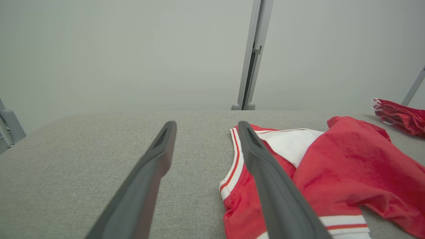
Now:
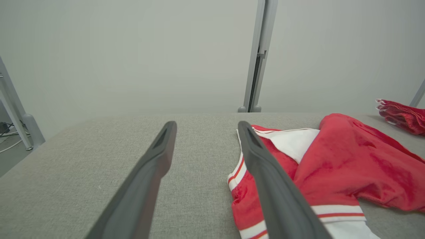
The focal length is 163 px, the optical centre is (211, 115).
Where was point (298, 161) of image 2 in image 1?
[296, 165]
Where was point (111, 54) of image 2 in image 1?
[97, 46]
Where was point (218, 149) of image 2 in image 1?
[210, 151]
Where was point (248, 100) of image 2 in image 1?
[242, 97]
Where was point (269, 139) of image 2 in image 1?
[265, 140]
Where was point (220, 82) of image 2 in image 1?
[214, 78]
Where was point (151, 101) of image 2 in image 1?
[141, 96]
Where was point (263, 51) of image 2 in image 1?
[259, 47]
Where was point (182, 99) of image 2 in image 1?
[174, 95]
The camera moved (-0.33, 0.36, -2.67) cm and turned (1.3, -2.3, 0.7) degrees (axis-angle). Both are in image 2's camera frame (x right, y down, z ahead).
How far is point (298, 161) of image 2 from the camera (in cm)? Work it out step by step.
In image 1: (296, 165)
Lens distortion: small
Without the rotation = (296, 165) rotated by (-1.3, 2.3, -0.7) degrees = (306, 169)
Parallax in x = 306 - 298 = 8 px, too small to triangulate
Estimated depth ≈ 23.9 cm
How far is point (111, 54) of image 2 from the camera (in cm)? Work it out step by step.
In image 1: (97, 46)
Lens distortion: small
Without the rotation = (97, 46) rotated by (-1.3, 2.3, -0.7) degrees = (107, 53)
Parallax in x = 107 - 111 = -4 px, too small to triangulate
Estimated depth ≈ 62.0 cm
